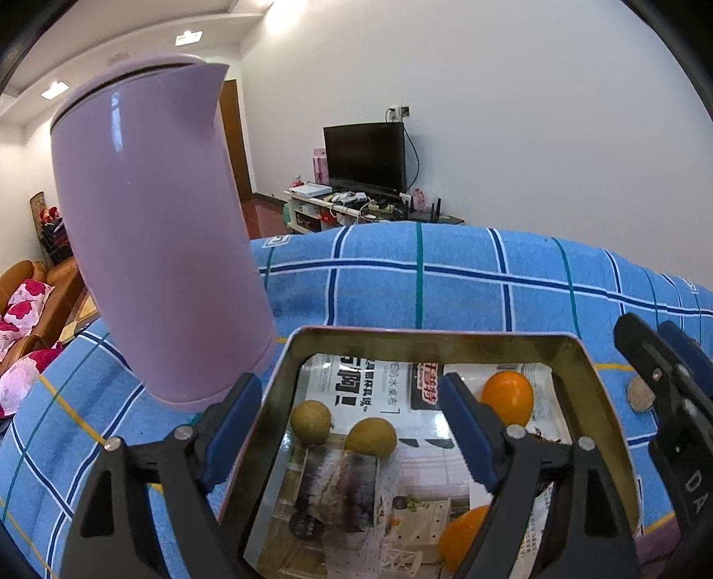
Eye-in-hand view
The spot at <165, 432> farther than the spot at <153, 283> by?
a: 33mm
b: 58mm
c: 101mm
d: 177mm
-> a
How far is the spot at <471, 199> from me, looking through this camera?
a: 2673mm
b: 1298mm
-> b
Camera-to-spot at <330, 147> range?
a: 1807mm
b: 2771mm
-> a
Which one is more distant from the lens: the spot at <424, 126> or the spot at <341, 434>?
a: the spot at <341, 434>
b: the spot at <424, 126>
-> b
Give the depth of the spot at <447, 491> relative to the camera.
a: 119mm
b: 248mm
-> a
